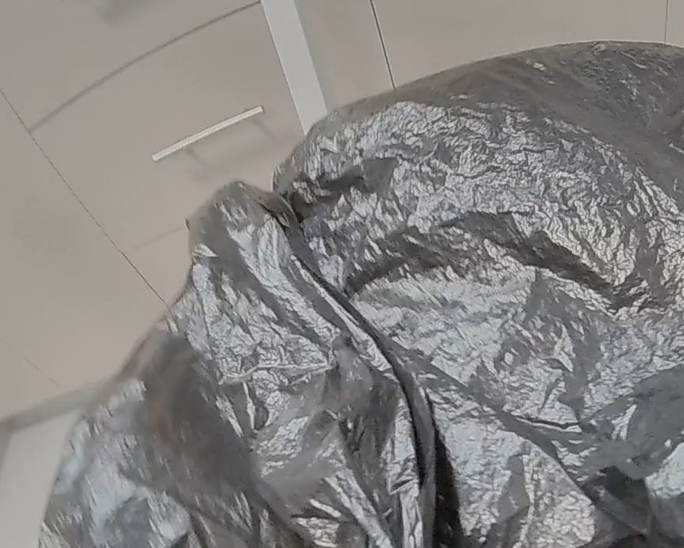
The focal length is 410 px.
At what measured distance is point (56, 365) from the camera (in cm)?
74.4

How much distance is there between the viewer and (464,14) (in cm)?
41.2

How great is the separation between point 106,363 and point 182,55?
1.934 feet

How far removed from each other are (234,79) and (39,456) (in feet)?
3.30

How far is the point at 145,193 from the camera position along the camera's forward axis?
0.54 m

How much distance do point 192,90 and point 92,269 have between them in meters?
0.33

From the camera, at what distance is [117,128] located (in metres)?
0.48

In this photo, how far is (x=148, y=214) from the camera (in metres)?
0.56

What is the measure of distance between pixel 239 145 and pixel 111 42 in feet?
0.63

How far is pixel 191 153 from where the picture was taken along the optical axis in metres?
0.51

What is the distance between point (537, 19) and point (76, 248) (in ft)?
2.24

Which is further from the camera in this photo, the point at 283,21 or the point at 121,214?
the point at 121,214

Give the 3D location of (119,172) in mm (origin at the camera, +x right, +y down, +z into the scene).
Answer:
(-292, -141, 520)

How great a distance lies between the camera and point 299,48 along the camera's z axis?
0.28 m

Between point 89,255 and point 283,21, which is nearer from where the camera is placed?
point 283,21

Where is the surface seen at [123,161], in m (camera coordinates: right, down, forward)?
(-0.282, -0.151, 0.512)

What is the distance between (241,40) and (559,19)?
13.79 inches

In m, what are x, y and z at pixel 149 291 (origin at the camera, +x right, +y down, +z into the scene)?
(-0.315, 0.020, 0.654)

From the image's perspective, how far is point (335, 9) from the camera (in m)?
0.41

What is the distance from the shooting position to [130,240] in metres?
0.59
